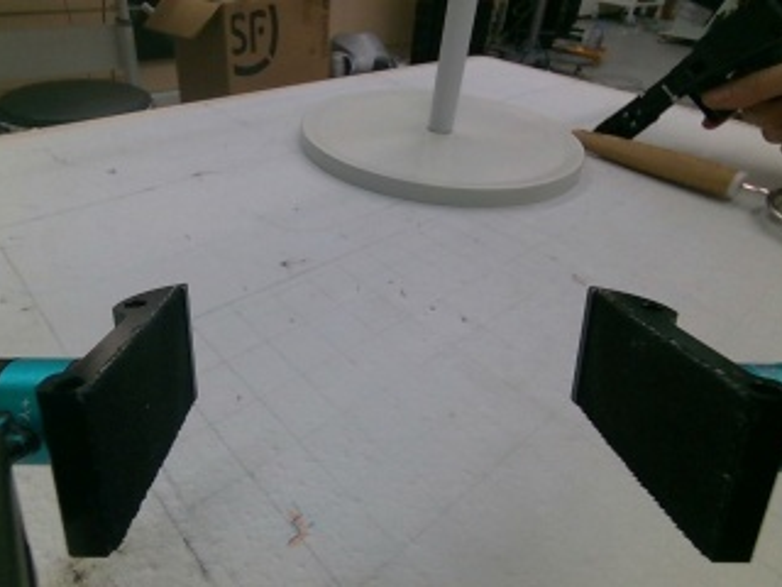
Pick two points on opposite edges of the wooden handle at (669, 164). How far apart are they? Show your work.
Actual size ≈ 11.9 cm
Edges: (574, 133), (734, 186)
Size in the image = sqrt((734 - 574)^2 + (186 - 133)^2) = 169 px
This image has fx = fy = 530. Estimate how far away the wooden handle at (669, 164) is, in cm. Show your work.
Depth = focal length * actual size / size in the image = 530 * 11.9 / 169 = 37.3 cm
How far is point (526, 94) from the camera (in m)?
0.57
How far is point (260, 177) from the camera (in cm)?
35.0
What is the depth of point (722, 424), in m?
0.07
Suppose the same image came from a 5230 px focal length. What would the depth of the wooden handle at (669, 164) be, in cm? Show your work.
Depth = focal length * actual size / size in the image = 5230 * 11.9 / 169 = 368.3 cm
